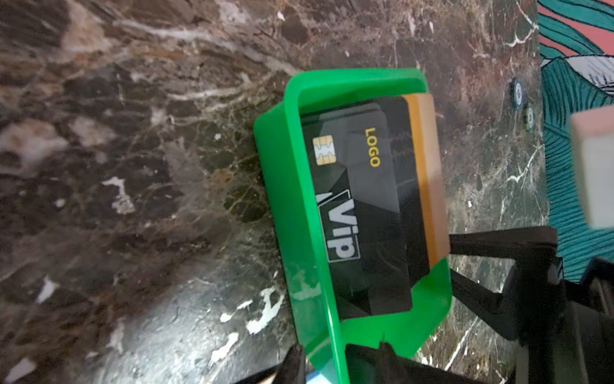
How far is the black card located at (375, 224) from where the picture was taken, in inches? Format: JSON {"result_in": 5.3}
Tell me how far into the scene the spot at pixel (192, 161) sits, measured from the camera. Give it in inches. Format: JSON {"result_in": 4.9}
Measure how much further back the spot at pixel (535, 326) is relative to the spot at pixel (44, 178). Give it in inches. Format: JSON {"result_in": 2.4}
